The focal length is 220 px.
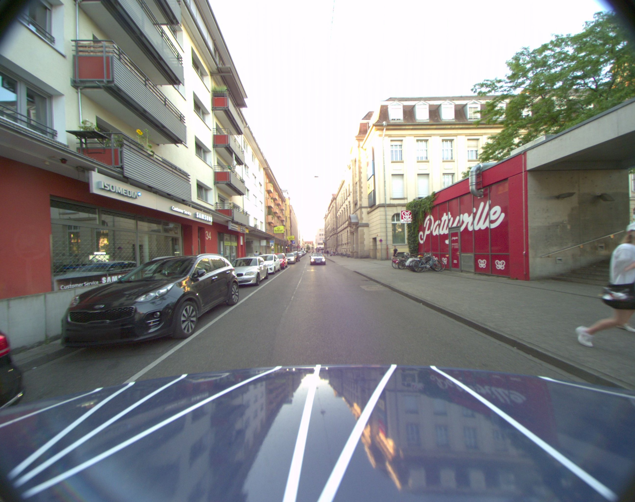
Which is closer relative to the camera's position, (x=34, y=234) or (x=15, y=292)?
(x=15, y=292)

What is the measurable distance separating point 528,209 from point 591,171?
9.25 feet

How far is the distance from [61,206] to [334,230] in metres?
66.2

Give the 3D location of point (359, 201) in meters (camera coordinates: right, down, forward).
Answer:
(6.33, -8.23, 35.07)

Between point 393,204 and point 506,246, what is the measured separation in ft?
66.2

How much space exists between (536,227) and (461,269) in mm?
4388

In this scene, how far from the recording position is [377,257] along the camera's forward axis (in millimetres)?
32929

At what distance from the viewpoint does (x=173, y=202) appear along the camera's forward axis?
398 inches

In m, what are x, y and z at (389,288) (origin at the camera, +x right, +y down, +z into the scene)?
(2.92, 1.45, 9.25)

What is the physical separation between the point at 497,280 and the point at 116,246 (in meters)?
37.9

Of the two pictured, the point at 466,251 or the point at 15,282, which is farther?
the point at 466,251

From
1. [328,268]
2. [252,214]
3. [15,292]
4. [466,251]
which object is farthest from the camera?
[252,214]

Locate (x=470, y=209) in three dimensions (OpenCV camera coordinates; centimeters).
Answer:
(788, -230, 1162)

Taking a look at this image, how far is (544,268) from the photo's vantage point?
844 centimetres

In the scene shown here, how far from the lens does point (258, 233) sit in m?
28.8

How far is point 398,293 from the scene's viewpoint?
8.20 metres

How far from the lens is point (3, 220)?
5.25m

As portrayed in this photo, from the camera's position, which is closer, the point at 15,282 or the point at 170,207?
the point at 15,282

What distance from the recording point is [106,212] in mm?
8104

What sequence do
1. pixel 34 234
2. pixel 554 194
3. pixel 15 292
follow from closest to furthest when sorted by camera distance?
1. pixel 15 292
2. pixel 34 234
3. pixel 554 194

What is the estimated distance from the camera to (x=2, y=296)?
520cm

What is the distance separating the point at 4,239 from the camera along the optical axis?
526 cm

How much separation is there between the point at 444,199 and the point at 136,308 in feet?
49.8
